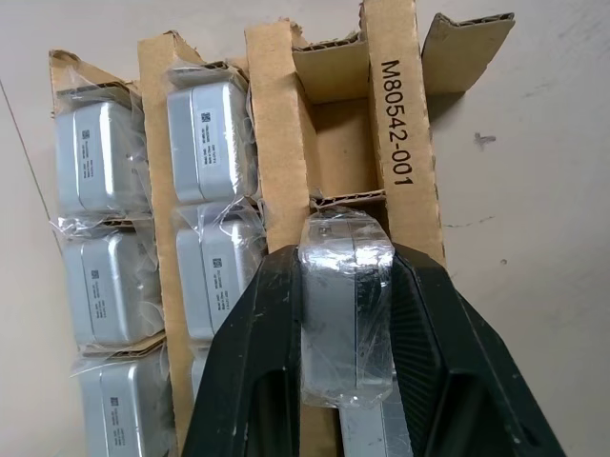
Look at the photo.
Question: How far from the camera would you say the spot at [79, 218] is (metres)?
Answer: roughly 0.129 metres

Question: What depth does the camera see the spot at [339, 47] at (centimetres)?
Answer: roughly 11.7 centimetres

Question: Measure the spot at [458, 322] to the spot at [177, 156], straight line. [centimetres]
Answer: roughly 9.8 centimetres

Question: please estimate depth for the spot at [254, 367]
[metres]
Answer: roughly 0.060 metres

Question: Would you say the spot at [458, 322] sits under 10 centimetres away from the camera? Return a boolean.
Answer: true

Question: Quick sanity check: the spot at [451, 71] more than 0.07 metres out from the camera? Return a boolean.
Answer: true

